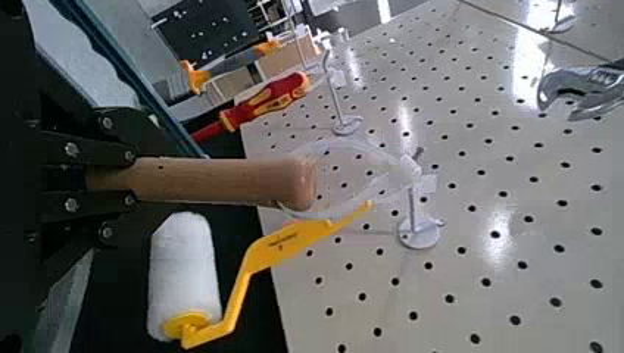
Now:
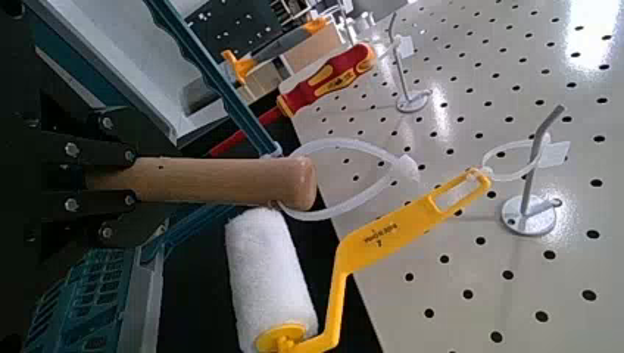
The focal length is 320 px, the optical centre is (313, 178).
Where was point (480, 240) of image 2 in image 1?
[379, 251]
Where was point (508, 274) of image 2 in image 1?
[395, 281]
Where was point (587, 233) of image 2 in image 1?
[458, 249]
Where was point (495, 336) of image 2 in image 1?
[377, 331]
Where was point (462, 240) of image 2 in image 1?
[366, 251]
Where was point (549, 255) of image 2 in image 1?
[428, 266]
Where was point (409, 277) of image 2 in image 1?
[319, 280]
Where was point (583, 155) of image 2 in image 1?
[468, 184]
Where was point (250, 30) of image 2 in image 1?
[226, 33]
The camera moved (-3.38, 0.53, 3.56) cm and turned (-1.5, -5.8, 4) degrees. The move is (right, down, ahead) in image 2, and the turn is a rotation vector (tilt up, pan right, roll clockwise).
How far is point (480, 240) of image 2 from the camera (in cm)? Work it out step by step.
In image 1: (379, 251)
Lens distortion: small
Without the rotation = (379, 251) rotated by (1.5, 5.8, -4) degrees = (418, 238)
Disparity in x = 418 - 480 = -62 px
Pixels from centre = 418 - 313 = 105 px
Depth = (focal length · move right - pixels from centre · move ahead) / disparity = (320 · (-3.38) - 105 · 3.56) / (-62) = (-1081.6 - 373.8) / (-62) = -1455.4 / (-62) = 23.5 cm
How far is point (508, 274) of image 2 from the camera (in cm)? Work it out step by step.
In image 1: (395, 281)
Lens distortion: small
Without the rotation = (395, 281) rotated by (1.5, 5.8, -4) degrees = (437, 268)
Disparity in x = 437 - 508 = -71 px
Pixels from centre = 437 - 313 = 124 px
Depth = (focal length · move right - pixels from centre · move ahead) / disparity = (320 · (-3.38) - 124 · 3.56) / (-71) = (-1081.6 - 441.44) / (-71) = -1523.04 / (-71) = 21.5 cm
